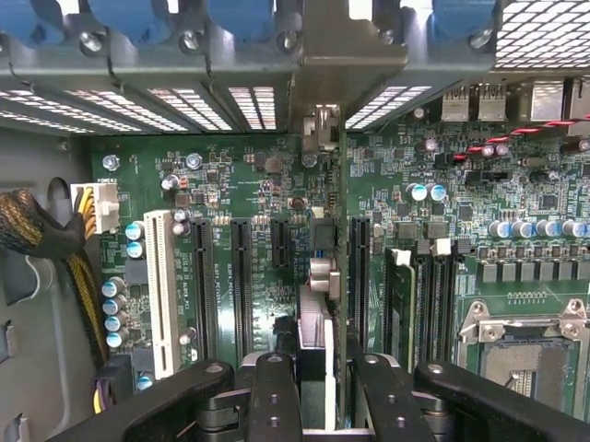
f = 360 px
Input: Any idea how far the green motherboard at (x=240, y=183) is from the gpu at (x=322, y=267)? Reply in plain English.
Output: The green motherboard at (x=240, y=183) and the gpu at (x=322, y=267) are 7.5 cm apart.
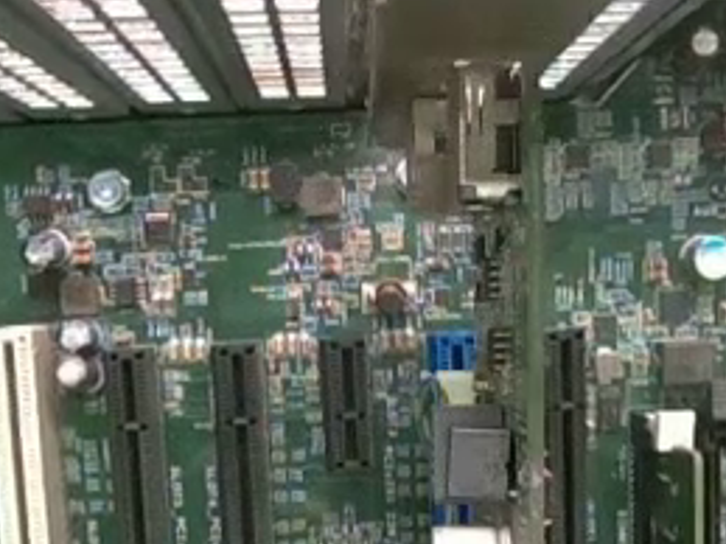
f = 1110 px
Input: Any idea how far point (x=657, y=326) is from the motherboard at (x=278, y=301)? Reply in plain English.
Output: Point (x=657, y=326) and the motherboard at (x=278, y=301) are 7.4 cm apart.
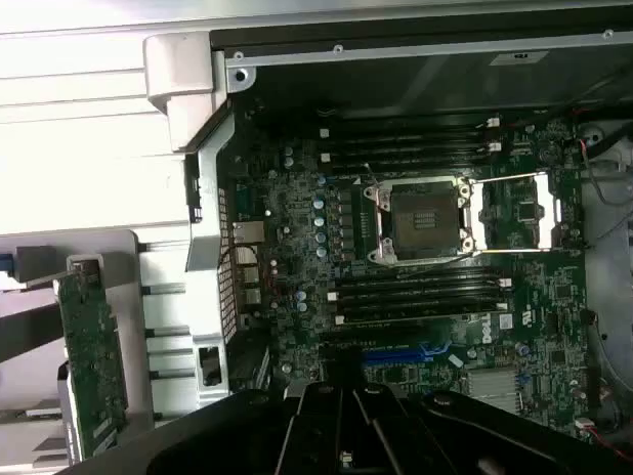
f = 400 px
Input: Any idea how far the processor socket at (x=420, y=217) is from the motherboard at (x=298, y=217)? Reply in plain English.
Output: The processor socket at (x=420, y=217) and the motherboard at (x=298, y=217) are 10.5 cm apart.
